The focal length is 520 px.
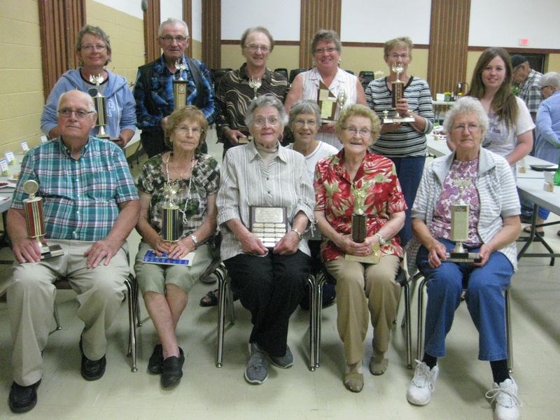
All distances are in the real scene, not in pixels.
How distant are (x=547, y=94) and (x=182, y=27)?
143 inches

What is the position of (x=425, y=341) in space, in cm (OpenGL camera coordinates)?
(64, -58, -229)

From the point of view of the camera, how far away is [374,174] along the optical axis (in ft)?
8.16

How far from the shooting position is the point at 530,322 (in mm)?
2967

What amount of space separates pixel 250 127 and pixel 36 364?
145cm

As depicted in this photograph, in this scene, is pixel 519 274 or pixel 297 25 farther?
pixel 297 25

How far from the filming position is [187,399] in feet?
7.20

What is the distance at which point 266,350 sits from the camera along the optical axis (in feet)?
7.93

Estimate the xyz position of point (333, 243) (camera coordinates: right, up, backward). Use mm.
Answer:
(257, -160, -2492)

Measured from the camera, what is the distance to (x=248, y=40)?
3.14 m

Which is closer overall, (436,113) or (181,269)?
(181,269)

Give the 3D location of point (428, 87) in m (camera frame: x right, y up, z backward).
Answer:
(0.92, 0.76, -3.23)

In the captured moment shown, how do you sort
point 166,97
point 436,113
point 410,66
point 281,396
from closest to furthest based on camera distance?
point 281,396, point 166,97, point 436,113, point 410,66

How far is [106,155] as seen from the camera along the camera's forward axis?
2475 millimetres

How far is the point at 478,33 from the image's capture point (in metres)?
12.8

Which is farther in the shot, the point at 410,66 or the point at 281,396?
the point at 410,66

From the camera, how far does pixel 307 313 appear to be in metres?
3.01

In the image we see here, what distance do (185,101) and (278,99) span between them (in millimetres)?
532

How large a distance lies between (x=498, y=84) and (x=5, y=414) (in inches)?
115

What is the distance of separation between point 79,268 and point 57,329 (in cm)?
66

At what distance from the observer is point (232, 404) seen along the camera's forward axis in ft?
7.11

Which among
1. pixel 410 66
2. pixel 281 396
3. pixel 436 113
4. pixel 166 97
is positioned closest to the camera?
pixel 281 396

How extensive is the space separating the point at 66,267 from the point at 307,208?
1.14 metres
